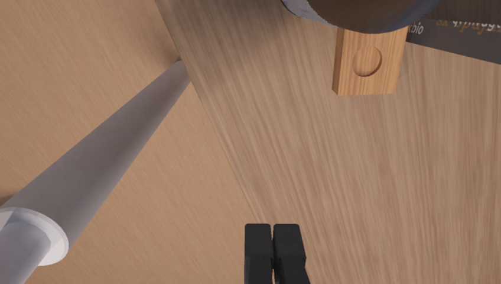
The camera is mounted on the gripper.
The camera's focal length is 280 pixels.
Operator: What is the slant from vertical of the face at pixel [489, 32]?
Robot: 0 degrees
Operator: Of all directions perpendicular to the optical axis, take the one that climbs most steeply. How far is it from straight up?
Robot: 64 degrees
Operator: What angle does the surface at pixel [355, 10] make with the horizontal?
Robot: 62 degrees
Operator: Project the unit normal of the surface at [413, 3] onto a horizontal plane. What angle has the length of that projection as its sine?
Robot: 62 degrees
